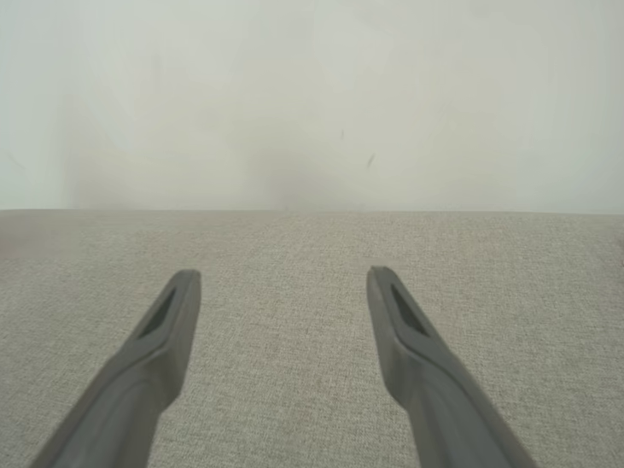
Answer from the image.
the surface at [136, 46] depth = 53.2 cm.
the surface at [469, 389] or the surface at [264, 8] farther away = The surface at [264, 8].
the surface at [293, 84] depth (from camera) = 50.5 cm.
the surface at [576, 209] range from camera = 48.1 cm.
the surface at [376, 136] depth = 50.6 cm.
